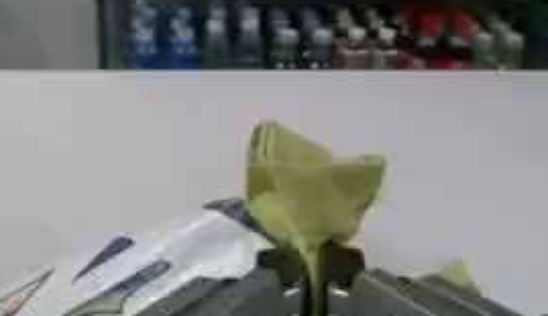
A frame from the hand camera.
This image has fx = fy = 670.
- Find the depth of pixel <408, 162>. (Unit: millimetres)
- 492 millimetres
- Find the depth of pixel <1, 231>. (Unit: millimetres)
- 391 millimetres
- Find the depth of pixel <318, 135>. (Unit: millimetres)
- 517 millimetres
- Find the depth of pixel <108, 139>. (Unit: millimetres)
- 492 millimetres
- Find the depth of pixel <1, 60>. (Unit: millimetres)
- 1895 millimetres
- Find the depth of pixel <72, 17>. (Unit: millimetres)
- 1853 millimetres
